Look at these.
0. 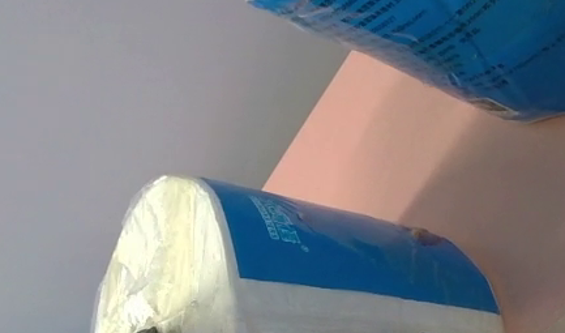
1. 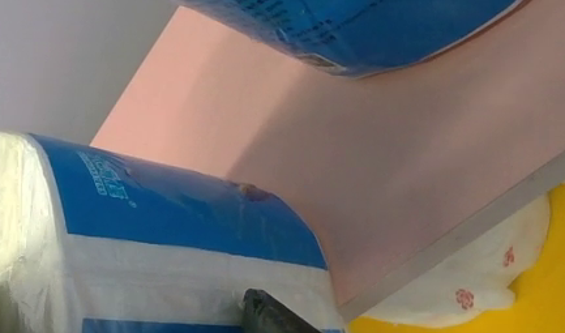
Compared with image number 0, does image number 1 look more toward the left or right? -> right
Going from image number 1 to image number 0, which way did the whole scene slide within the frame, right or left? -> right
